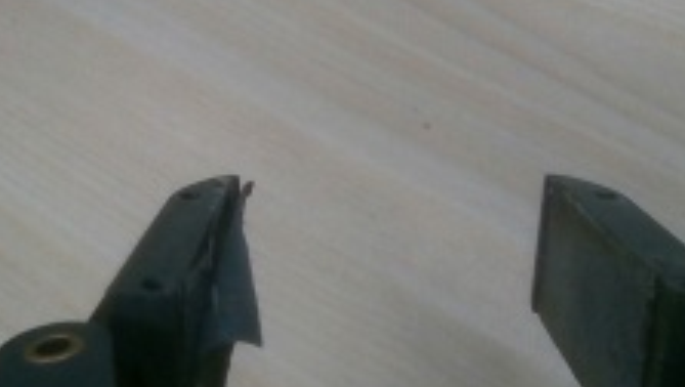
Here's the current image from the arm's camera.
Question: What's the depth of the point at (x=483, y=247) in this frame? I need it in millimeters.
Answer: Approximately 152 mm.

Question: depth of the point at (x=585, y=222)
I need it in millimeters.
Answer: It's 88 mm away.

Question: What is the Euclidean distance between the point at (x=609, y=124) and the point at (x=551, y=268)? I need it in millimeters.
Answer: I get 74 mm.

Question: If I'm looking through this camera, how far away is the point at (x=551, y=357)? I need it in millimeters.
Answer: 140 mm.

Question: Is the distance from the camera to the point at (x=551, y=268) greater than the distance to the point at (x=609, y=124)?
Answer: no

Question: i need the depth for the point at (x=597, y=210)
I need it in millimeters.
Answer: Roughly 89 mm.

